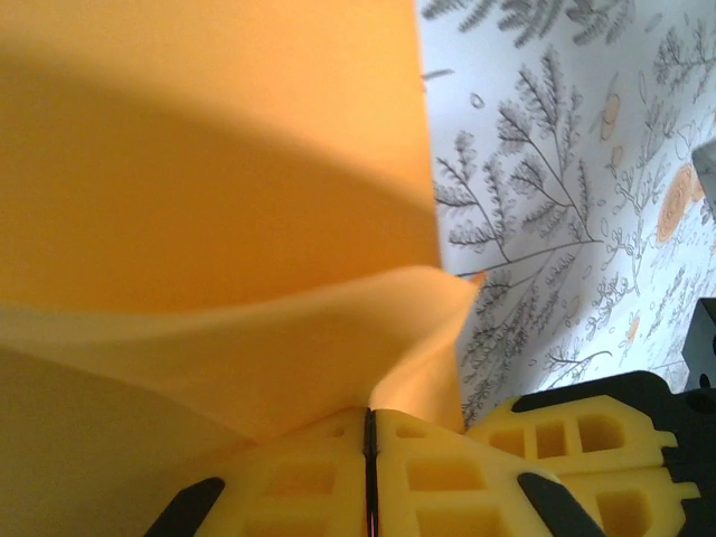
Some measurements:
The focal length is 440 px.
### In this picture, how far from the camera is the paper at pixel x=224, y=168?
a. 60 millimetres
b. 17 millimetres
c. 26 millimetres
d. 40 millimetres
a. 60 millimetres

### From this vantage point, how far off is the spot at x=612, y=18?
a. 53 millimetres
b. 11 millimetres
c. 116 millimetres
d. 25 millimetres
c. 116 millimetres

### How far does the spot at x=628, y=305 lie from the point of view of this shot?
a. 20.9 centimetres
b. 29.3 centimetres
a. 20.9 centimetres

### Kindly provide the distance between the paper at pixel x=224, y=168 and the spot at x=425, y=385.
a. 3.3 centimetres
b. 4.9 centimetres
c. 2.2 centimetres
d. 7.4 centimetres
d. 7.4 centimetres

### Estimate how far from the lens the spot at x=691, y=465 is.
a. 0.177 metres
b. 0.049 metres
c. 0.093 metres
c. 0.093 metres

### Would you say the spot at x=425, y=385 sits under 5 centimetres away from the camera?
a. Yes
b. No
b. No

